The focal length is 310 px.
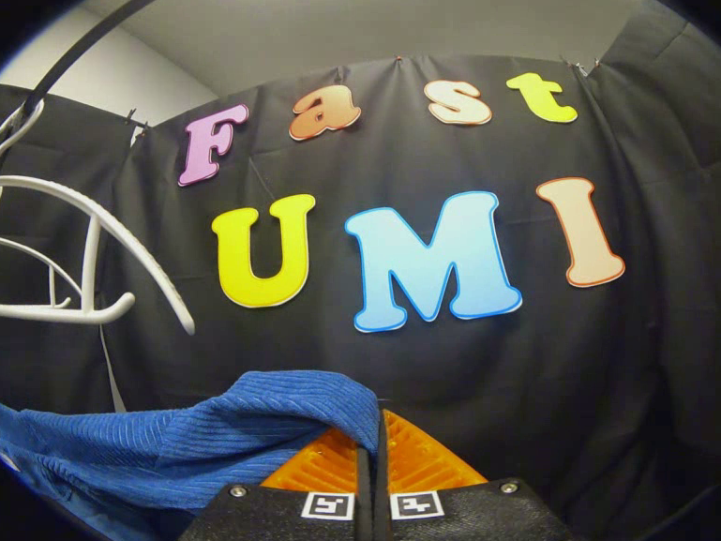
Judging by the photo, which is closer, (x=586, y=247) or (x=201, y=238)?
(x=586, y=247)

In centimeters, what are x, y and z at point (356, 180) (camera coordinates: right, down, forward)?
(-1.1, -26.9, 76.2)

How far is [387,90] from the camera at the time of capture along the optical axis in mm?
794

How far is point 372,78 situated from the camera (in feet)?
2.67

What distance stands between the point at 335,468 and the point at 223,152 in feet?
3.45

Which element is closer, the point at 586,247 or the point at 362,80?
the point at 586,247

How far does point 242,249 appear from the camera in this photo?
0.79 metres

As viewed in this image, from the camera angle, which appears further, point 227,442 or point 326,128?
point 326,128

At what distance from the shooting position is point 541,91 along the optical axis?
0.67 meters

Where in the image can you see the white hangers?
(41, 249)

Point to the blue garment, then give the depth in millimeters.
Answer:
[183,447], 120 millimeters

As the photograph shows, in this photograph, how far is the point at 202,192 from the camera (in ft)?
2.83

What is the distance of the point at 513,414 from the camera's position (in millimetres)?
556

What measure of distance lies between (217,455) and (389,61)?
46.72 inches

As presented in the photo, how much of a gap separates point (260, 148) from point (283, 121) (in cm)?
12.9

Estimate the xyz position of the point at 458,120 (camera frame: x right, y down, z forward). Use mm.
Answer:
(271, -484, 723)

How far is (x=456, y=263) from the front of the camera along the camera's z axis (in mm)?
655

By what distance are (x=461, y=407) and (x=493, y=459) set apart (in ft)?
0.67

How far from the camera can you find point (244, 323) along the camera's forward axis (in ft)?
2.41
